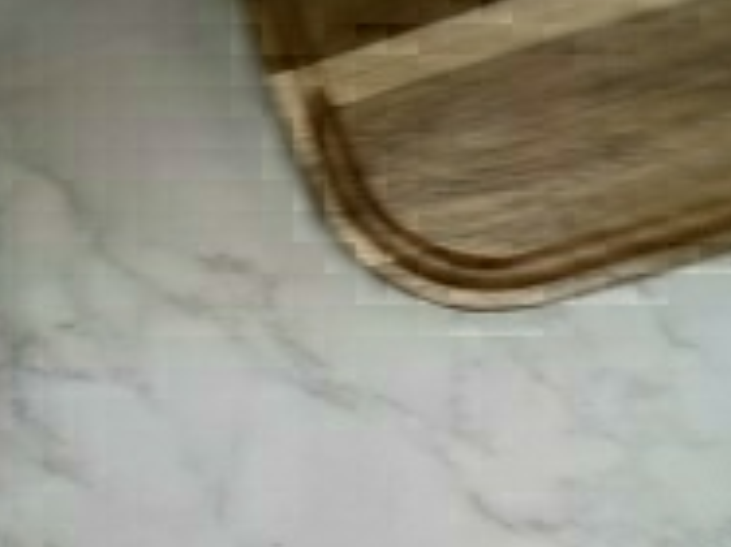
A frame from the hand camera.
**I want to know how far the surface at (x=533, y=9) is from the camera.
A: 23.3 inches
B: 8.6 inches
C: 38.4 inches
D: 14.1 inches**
D

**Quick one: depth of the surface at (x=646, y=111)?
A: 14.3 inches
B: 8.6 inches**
A

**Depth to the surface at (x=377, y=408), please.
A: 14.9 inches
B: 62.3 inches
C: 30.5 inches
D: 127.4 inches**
A

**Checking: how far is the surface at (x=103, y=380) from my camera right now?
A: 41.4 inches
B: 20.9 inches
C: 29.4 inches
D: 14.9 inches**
D

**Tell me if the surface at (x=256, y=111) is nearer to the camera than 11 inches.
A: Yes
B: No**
B

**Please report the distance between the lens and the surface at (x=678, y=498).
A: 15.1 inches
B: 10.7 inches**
A

